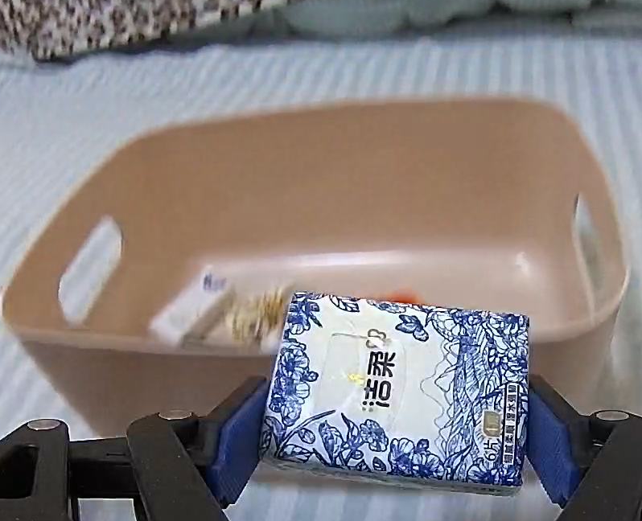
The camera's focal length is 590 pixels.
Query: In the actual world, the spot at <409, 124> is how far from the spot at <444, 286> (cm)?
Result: 10.8
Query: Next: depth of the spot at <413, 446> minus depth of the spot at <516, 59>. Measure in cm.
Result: -53.2
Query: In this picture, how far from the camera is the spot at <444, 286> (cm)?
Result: 39.0
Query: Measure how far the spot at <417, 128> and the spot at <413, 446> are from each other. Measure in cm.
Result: 27.7
